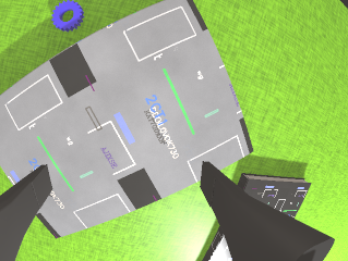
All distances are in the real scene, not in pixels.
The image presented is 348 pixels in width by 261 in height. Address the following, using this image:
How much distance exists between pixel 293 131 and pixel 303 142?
1.17 inches

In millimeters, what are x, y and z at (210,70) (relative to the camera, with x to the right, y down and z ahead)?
(33, -52, 176)

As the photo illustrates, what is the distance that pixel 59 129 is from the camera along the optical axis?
0.16m

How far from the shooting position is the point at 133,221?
22.8cm

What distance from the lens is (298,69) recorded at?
0.711 ft

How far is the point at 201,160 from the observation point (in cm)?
19.7

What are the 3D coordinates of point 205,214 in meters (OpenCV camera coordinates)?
(0.041, 0.104, 0.244)

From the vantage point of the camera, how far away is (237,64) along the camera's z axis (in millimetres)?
201

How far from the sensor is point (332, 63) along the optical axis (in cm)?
22.6

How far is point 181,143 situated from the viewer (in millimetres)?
188

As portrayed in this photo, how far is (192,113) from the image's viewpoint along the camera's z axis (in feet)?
0.60

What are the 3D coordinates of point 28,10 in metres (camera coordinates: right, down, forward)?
(-0.138, -0.121, 0.146)

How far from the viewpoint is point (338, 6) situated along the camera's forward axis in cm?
20.7
